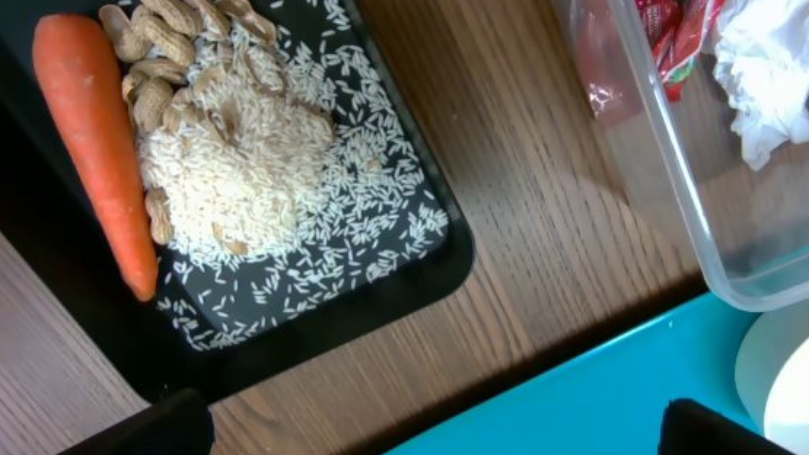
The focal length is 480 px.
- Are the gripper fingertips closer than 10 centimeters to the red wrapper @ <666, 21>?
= no
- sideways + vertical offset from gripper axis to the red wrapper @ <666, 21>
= 10.0 centimeters to the right, 7.1 centimeters up
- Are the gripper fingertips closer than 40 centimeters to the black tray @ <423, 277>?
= yes
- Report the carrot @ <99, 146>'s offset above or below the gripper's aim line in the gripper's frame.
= 2.0 centimeters up
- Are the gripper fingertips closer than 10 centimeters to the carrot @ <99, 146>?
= no
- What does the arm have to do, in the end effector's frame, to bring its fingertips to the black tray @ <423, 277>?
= 0.7 centimeters to the left, 5.4 centimeters down, 15.2 centimeters forward
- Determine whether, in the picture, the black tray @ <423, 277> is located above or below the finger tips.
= above
